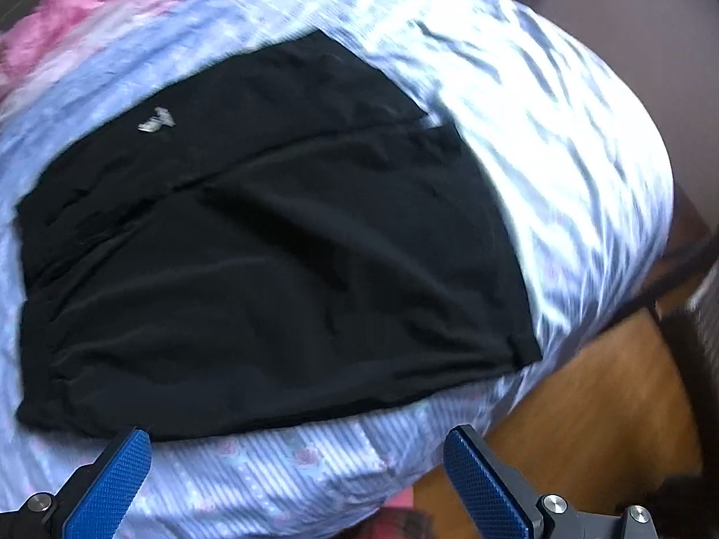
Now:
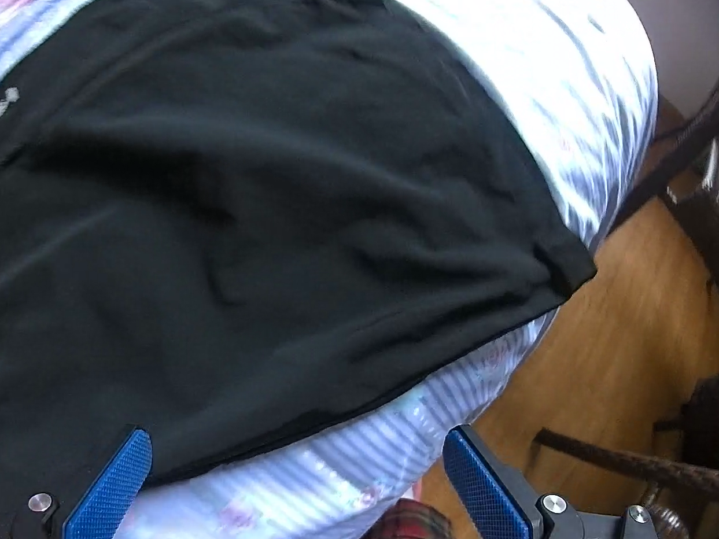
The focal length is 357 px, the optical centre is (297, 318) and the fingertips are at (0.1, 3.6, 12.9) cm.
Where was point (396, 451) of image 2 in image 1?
[405, 436]
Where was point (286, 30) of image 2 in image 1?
[395, 160]
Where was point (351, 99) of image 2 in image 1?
[425, 226]
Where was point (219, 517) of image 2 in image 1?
[294, 456]
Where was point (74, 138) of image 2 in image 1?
[249, 198]
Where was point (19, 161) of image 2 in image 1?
[193, 191]
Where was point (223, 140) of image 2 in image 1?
[347, 237]
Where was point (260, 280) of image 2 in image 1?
[354, 325]
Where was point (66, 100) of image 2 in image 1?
[238, 162]
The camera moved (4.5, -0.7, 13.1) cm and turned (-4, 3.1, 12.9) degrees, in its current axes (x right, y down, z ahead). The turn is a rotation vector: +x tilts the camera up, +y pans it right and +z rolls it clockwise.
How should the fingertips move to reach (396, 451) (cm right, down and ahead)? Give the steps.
In image 1: (405, 436)
Lens distortion: small
With the camera's turn undone = (405, 436) rotated by (4, -3.1, -12.9) degrees = (403, 384)
Disparity in y = 384 − 451 = -67 px
Pixels from centre = 384 − 318 = 66 px
Depth = (focal length × move down − pixels from centre × move ahead) / disparity = (357 × (-0.7) − 66 × 13.1) / (-67) = (-249.9 − 864.6) / (-67) = -1114.5 / (-67) = 16.6 cm
Right of the camera ≈ 5.0 cm
Down from the camera ≈ 6.8 cm
From the fingertips = (right, down, depth) − fingertips = (5.0, 6.8, 16.6) − (0.1, 3.6, 12.9) = (4.9, 3.2, 3.7) cm
If I closed now, would that point be between the fingertips? no
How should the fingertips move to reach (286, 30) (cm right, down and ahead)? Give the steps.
In image 1: (395, 160)
Lens distortion: too large to triangulate
Depth by eye ≈ 17.0 cm
Right of the camera ≈ -0.7 cm
Down from the camera ≈ -18.2 cm
From the fingertips = (right, down, depth) − fingertips = (-0.7, -18.2, 17.0) − (0.1, 3.6, 12.9) = (-0.8, -21.8, 4.1) cm
If I closed now, would that point be between the fingertips? no
